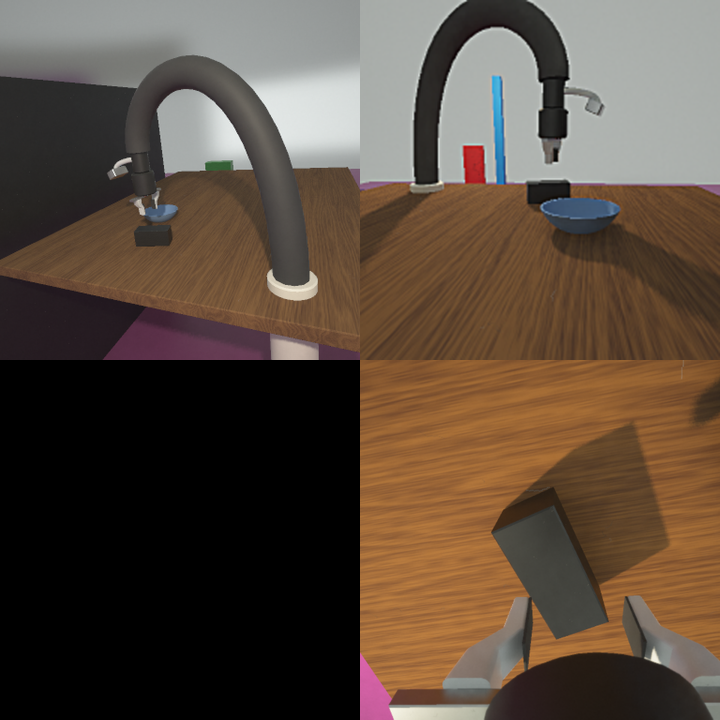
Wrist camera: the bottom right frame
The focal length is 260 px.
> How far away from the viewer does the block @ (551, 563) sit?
Roughly 16.6 cm from the viewpoint.
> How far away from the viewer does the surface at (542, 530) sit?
Roughly 15.6 cm from the viewpoint.
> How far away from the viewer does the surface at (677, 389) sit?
Roughly 16.0 cm from the viewpoint.
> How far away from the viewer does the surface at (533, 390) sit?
Roughly 16.5 cm from the viewpoint.
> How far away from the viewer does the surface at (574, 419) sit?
Roughly 17.1 cm from the viewpoint.
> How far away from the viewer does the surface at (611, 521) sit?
Roughly 20.0 cm from the viewpoint.
